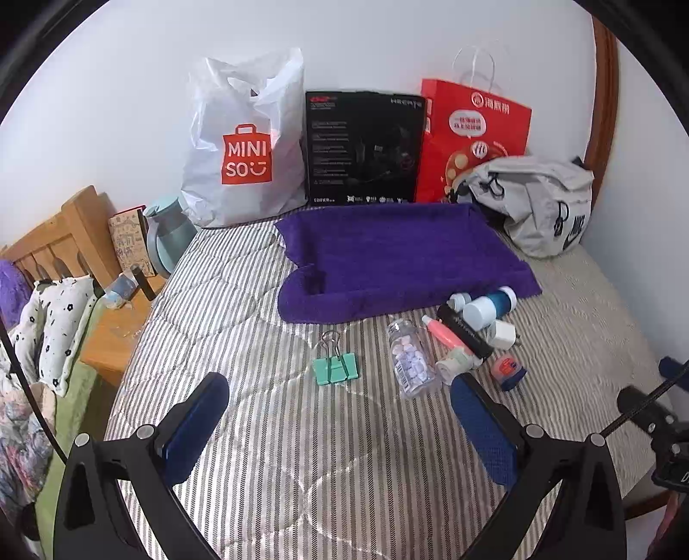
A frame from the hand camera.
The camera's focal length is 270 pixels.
From the camera's point of view, is the surface at (332, 336) or the surface at (497, 214) farther away?

The surface at (497, 214) is further away.

Estimate the true distance between the surface at (497, 214) and the surface at (332, 336).

It comes to 16.3 in.

How far does the surface at (549, 224) lie from the point of view of this shot?

Somewhere near 13.6 in.

How far is the surface at (345, 162) to the surface at (445, 250)?

Best guess: 9.3 in.

How far from the surface at (349, 184) is the surface at (549, 224)?

That's roughly 15.1 in.

the surface at (214, 231) further than 30 in from cam
Reply YES or NO.

NO

I want to know how far the surface at (349, 184) is from the camera.

Estimated at 18.5 in.

Checking: how far is the surface at (445, 250) from my camera right now?

Around 15.7 in.

